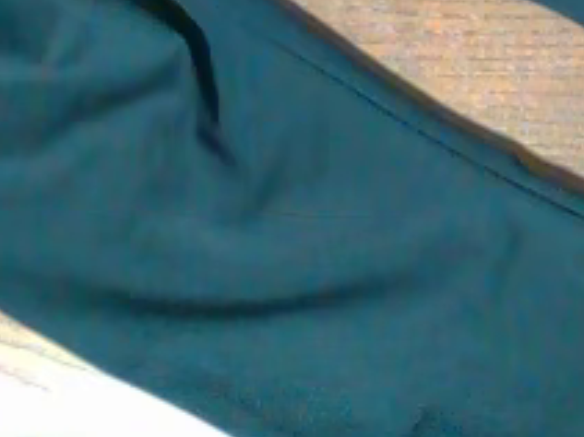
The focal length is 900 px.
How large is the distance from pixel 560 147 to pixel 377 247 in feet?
0.233

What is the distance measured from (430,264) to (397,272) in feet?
0.039

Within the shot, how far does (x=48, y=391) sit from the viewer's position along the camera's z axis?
0.363m

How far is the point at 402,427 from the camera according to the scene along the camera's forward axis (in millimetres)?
313

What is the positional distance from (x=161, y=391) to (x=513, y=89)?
0.170 meters

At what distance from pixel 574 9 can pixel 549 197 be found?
0.211ft

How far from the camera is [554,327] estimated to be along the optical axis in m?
0.300

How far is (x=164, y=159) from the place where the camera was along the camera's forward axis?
343mm

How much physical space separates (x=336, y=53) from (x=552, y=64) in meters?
0.076

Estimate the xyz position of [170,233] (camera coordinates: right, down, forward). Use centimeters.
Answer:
(-4.6, 0.5, 34.3)

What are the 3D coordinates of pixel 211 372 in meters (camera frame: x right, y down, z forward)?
(-0.030, 0.056, 0.336)

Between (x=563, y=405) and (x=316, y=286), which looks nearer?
(x=563, y=405)

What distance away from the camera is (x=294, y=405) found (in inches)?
12.81

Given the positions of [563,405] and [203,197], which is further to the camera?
[203,197]

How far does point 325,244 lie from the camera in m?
0.324

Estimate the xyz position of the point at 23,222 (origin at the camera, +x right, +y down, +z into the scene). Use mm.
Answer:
(-108, 1, 364)

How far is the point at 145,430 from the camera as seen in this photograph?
1.143 ft

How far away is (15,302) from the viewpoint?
0.366 meters

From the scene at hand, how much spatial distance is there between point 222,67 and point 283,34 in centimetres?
2.6

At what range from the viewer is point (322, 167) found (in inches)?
12.78
